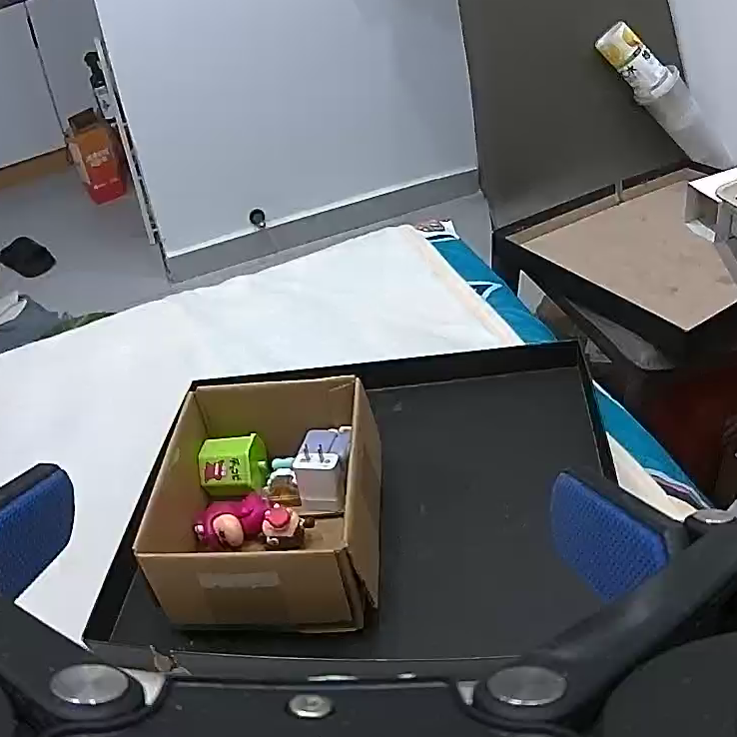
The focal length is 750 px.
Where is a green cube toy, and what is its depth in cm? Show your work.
Position in the image: (231, 462)
Endpoints: (198, 471), (267, 462)
Size in the image = sqrt((267 - 198)^2 + (471 - 462)^2) = 70 px
True size ≈ 6.0 cm
Distance from the camera = focal length * true size / size in the image = 750 * 6.0 / 70 = 64.3 cm
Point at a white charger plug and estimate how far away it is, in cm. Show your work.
Position in the image: (323, 470)
Endpoints: (314, 515), (324, 429)
Size in the image = sqrt((324 - 314)^2 + (515 - 429)^2) = 87 px
True size ≈ 7.5 cm
Distance from the camera = focal length * true size / size in the image = 750 * 7.5 / 87 = 64.7 cm
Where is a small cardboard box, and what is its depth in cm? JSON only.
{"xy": [259, 592], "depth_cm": 48.6}
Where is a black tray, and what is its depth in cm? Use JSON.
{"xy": [480, 480], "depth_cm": 62.0}
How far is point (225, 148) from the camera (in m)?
1.89
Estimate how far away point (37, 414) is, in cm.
83.5
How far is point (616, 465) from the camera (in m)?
0.59
